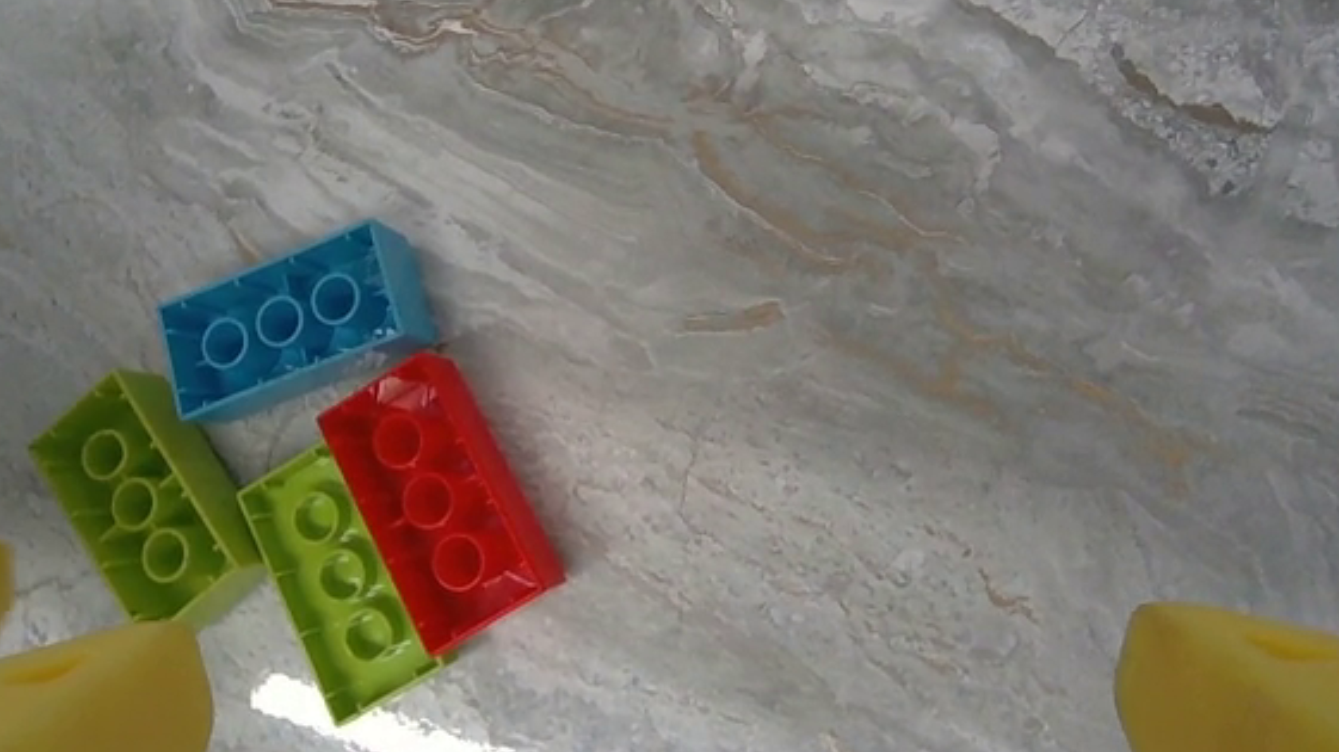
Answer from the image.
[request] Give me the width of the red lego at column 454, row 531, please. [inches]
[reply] 1.4 inches
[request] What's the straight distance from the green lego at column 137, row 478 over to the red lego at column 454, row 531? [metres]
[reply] 0.086 metres
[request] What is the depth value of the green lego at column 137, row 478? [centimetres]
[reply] 23.5 centimetres
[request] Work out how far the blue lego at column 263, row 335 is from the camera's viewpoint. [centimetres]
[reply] 23.2 centimetres
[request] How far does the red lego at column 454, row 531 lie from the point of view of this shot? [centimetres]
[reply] 21.8 centimetres
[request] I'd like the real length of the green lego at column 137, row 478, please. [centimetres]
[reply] 6.7 centimetres
